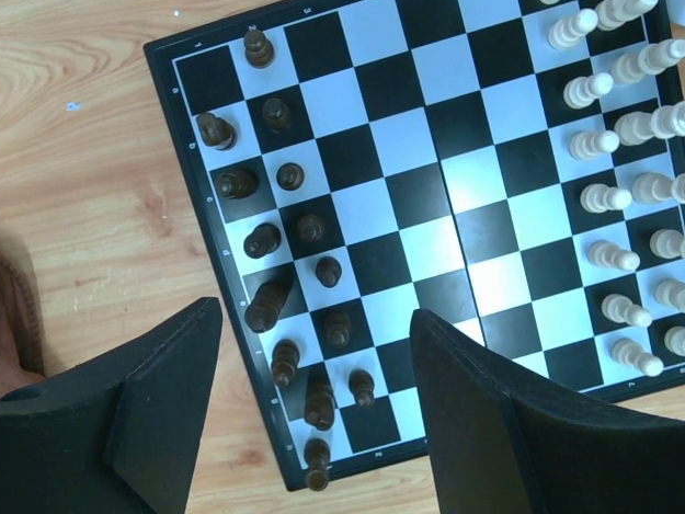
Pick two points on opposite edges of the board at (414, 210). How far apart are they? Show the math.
True size ≈ 27.8 cm
Endpoints: (214, 265), (680, 138)
Apparent size = √((680 - 214)² + (265 - 138)²) = 483 px
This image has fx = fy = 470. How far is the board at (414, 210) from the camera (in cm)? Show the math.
Depth = focal length × true size / apparent size = 470 × 27.8 / 483 = 27.1 cm
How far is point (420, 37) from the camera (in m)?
0.261
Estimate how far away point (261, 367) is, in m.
0.288
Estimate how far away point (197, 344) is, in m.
0.122
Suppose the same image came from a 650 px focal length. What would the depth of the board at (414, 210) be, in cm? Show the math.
Depth = focal length × true size / apparent size = 650 × 27.8 / 483 = 37.4 cm
